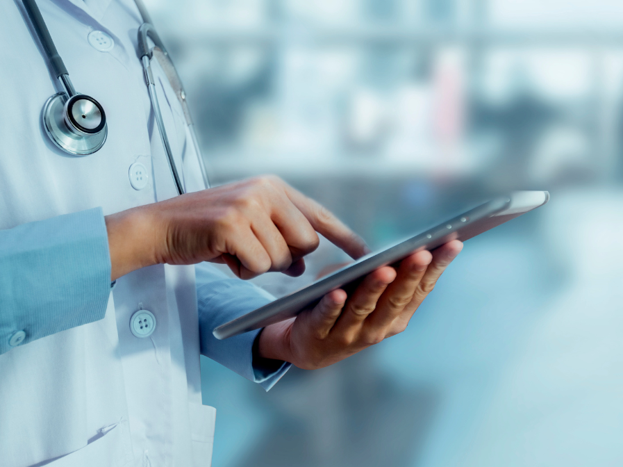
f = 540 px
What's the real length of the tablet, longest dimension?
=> Judging from the image, the tablet is about 8.4 inches long.
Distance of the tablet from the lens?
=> The tablet appears at a camera distance of 12.2 inches.
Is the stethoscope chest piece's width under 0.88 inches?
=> Nope.
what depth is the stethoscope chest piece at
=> The z-distance from the camera to the stethoscope chest piece is 14.9 inches.
